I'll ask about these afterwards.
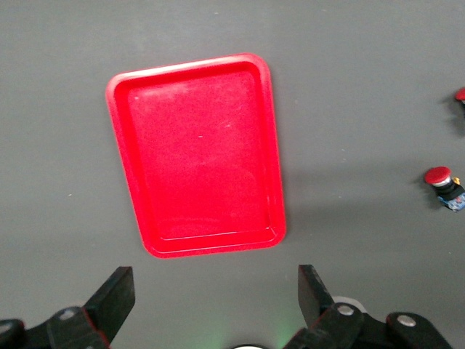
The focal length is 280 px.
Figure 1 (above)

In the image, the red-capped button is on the right.
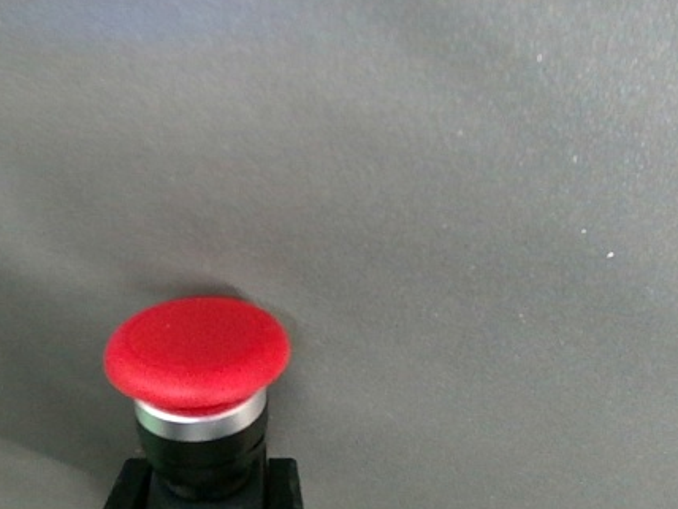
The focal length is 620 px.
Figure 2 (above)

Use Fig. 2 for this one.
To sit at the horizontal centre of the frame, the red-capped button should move right.
